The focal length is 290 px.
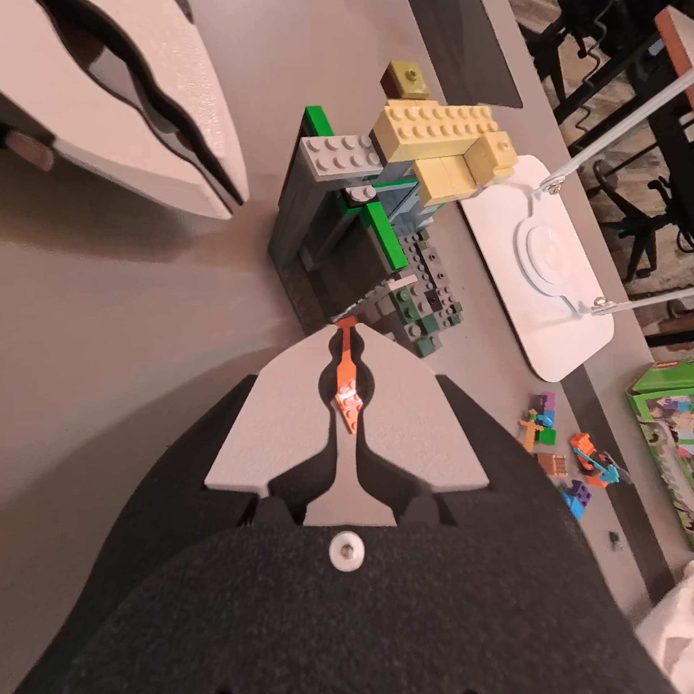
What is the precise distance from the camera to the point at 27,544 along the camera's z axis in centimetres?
11.8

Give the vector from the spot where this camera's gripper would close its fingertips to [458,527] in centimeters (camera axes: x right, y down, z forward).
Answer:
(2.1, 4.4, -8.7)

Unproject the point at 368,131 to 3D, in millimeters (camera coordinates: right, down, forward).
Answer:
(18, -178, 240)

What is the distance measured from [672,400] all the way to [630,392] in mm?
36

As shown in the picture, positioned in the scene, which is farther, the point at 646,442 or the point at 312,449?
the point at 646,442

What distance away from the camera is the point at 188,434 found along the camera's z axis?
0.075m

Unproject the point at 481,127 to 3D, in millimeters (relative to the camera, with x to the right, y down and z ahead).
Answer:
(62, -100, 133)

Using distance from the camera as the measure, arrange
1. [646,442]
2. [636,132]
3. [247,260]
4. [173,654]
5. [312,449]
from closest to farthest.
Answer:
1. [173,654]
2. [312,449]
3. [247,260]
4. [646,442]
5. [636,132]

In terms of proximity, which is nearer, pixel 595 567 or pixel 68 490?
pixel 595 567

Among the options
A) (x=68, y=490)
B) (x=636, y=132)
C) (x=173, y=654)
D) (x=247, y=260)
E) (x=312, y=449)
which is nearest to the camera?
(x=173, y=654)

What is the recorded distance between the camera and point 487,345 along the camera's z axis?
0.818 feet

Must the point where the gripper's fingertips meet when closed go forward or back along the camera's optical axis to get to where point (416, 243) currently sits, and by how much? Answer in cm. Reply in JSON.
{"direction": "forward", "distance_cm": 4.2}

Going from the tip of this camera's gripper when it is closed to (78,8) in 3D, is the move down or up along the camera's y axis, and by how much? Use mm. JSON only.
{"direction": "up", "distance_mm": 93}

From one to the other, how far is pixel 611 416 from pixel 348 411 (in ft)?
0.991

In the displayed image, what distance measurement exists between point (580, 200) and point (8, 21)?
491mm

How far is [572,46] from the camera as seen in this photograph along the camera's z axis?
2160mm

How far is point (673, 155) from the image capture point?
3.484ft

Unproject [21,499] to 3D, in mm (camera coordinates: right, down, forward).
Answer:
(-134, 63, 120)

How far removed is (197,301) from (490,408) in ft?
0.741

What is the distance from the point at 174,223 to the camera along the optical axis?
165mm

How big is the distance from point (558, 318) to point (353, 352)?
0.273 metres

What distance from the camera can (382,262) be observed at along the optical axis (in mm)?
130

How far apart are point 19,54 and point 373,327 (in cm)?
14.3

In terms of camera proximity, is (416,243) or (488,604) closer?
(488,604)

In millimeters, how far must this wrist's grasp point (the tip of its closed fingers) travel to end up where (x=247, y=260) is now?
83

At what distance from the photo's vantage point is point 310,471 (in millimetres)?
68

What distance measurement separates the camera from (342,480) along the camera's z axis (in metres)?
0.176
